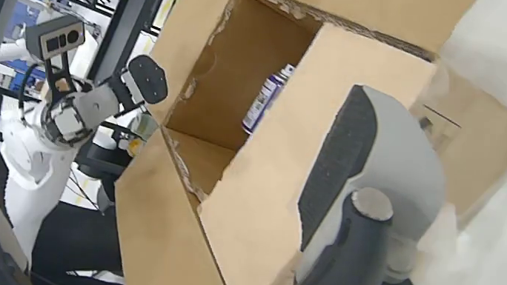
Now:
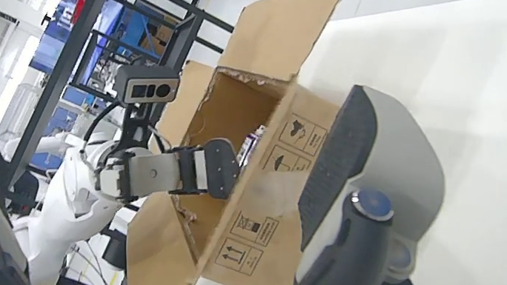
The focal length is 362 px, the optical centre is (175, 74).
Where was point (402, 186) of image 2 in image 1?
moved
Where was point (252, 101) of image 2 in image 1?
[279, 33]
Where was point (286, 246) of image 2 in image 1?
hidden
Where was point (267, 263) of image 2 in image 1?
out of view
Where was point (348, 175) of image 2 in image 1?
on the gripper
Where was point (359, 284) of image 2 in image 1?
on the gripper
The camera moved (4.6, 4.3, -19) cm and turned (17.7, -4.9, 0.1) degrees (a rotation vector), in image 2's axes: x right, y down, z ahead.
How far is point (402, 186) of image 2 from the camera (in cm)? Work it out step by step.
Match in image 1: it moved, so can't triangulate
Estimated depth ≈ 7.5 cm
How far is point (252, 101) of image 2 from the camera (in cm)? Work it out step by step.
Match in image 1: (279, 33)
Lens distortion: small
Corrected for the turn = (279, 33) rotated by (-17.7, 4.9, -0.1) degrees = (315, 146)
Disparity in x = 315 − 252 = 63 px
Pixels from centre = 315 − 175 = 140 px
Depth = (focal length × move right − pixels from centre × move ahead) ÷ disparity = (362 × 4.6 − 140 × (-19)) ÷ 63 = (1665.2 − (-2660)) ÷ 63 = 4325.2 ÷ 63 = 68.7 cm
